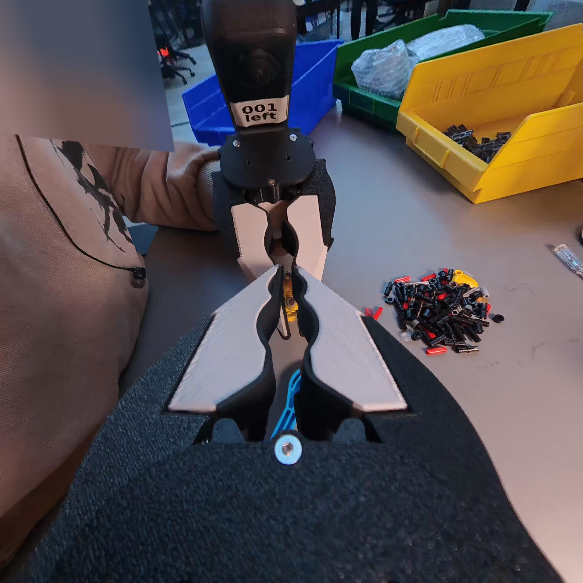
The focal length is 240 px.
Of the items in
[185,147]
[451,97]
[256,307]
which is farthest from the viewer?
[451,97]

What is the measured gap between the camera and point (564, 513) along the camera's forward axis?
145 millimetres

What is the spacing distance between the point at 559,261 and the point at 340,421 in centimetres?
31.7

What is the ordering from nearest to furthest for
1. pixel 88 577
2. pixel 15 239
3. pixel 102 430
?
pixel 88 577 → pixel 102 430 → pixel 15 239

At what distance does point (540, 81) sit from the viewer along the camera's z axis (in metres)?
0.39

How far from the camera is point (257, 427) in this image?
0.20m

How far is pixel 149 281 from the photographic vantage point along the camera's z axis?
1.035 ft

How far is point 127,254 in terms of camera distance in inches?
10.56

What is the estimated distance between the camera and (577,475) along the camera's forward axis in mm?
153

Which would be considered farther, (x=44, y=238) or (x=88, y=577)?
(x=44, y=238)

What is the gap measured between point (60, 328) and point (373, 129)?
0.56m

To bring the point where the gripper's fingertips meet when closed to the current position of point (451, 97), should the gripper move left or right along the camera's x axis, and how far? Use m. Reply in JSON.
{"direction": "right", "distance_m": 0.248}

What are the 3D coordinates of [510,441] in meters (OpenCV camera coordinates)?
(0.151, 0.103, 0.168)

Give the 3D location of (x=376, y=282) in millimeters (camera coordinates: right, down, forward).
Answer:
(92, -9, 263)

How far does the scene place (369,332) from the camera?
8.7 centimetres

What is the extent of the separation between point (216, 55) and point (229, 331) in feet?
0.44

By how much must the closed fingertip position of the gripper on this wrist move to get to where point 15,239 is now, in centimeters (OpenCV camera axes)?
(-18.3, -2.0, 1.0)

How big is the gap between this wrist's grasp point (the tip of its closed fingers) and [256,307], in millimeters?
59

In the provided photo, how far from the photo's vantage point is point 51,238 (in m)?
0.19

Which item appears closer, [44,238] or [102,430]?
[102,430]

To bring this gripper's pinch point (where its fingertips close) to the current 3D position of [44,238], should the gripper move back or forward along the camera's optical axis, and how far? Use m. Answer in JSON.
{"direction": "forward", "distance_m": 0.028}

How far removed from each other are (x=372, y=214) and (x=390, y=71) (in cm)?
25.7

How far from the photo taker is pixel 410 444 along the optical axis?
56 mm

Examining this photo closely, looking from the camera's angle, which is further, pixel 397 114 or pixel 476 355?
pixel 397 114

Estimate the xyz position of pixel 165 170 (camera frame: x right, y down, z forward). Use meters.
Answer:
(-0.162, -0.157, 0.316)

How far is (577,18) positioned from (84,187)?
4822 mm

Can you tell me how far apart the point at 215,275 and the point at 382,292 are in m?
0.20
